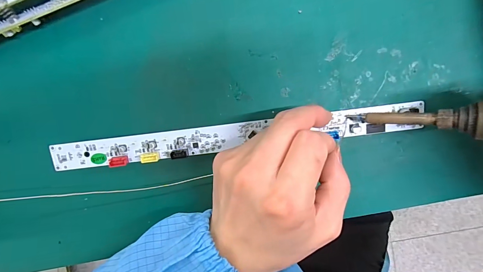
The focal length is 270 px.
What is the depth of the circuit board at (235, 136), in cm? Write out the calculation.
Opposite edges: (50, 156), (423, 112)
True size ≈ 29.5 cm
Size in pixels = √((423 - 50)² + (156 - 112)²) = 376 px
Distance from the camera = focal length × true size / size in pixels = 270 × 29.5 / 376 = 21.2 cm
